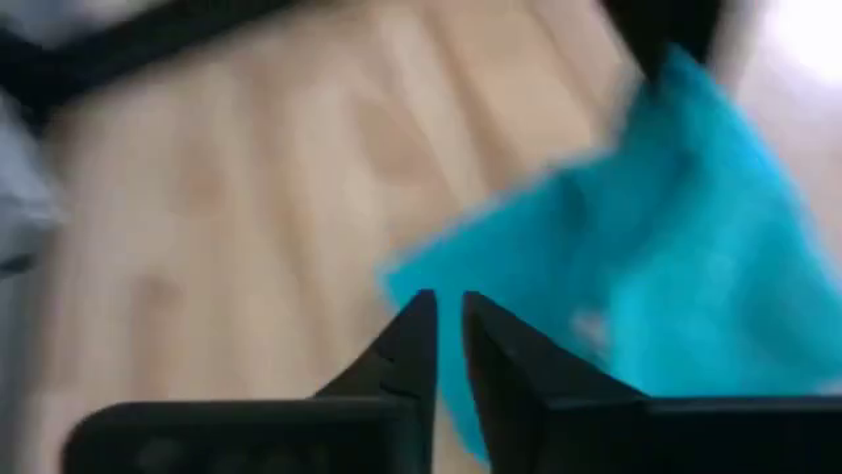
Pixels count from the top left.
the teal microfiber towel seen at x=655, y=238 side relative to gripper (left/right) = right
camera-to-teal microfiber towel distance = 16.2cm
